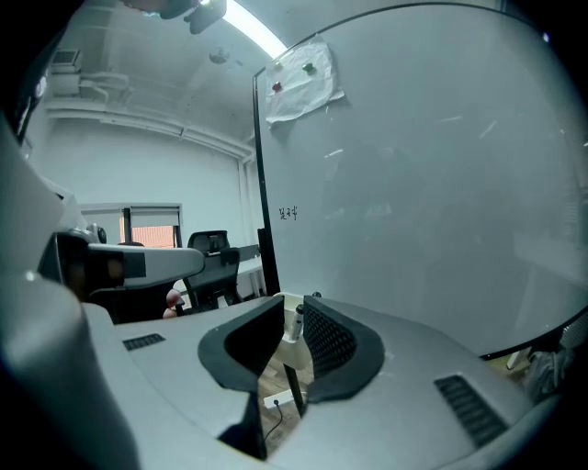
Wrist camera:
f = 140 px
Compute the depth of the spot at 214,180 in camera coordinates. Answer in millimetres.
approximately 2218 mm
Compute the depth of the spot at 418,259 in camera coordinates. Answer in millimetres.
approximately 163 mm
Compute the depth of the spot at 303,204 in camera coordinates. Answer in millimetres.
approximately 270 mm
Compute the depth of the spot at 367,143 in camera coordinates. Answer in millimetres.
approximately 189 mm
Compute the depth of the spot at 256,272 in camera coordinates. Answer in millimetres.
approximately 2607 mm
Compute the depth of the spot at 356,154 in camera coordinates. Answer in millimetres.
approximately 201 mm
